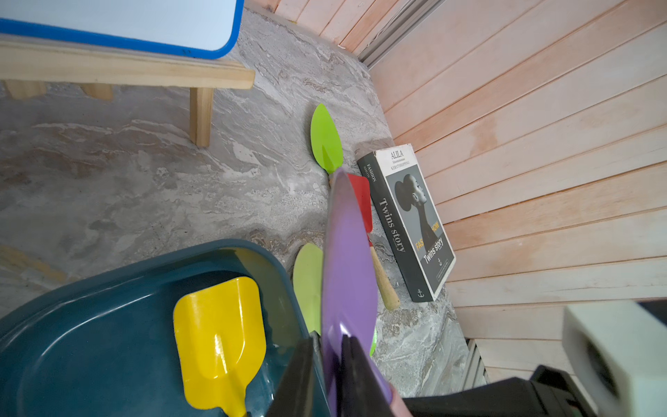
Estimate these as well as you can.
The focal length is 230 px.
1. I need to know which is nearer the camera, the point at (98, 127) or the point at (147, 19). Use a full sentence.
Of the point at (147, 19) and the point at (98, 127), the one nearer the lens is the point at (147, 19).
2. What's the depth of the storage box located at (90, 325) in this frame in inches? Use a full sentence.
From where the picture was taken, the storage box located at (90, 325) is about 6.0 inches away.
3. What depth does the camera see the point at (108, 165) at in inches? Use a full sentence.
The z-distance from the camera to the point at (108, 165) is 7.2 inches.
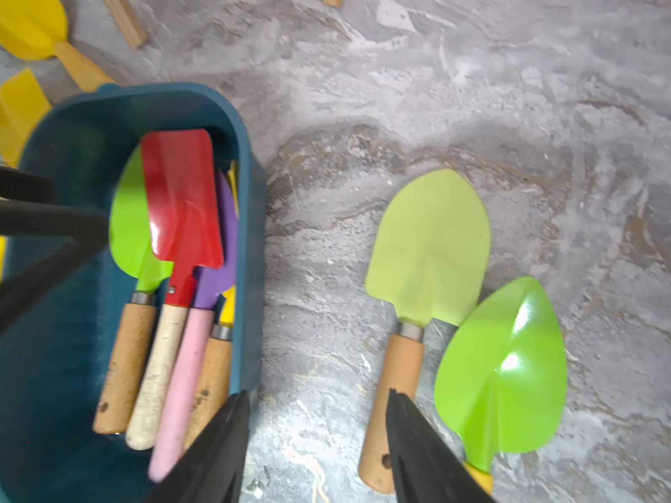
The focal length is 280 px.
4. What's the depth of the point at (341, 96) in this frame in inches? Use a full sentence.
From where the picture was taken, the point at (341, 96) is about 8.7 inches away.
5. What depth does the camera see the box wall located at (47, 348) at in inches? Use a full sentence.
The z-distance from the camera to the box wall located at (47, 348) is 7.4 inches.
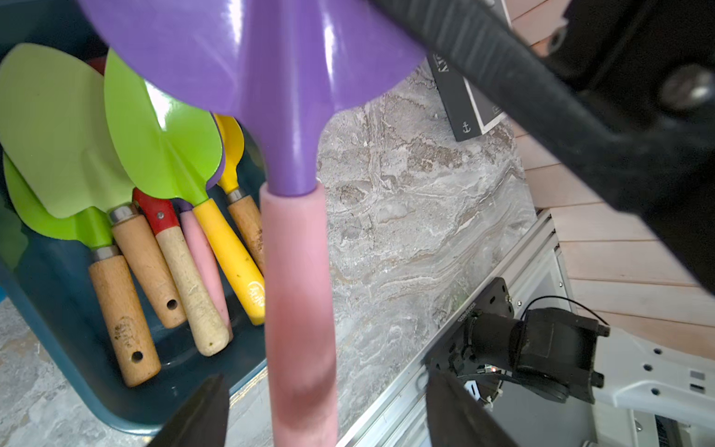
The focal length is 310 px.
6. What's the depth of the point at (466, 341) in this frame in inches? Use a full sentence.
From where the picture was taken, the point at (466, 341) is about 17.5 inches away.
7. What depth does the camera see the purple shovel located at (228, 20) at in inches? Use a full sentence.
The z-distance from the camera to the purple shovel located at (228, 20) is 2.2 inches.
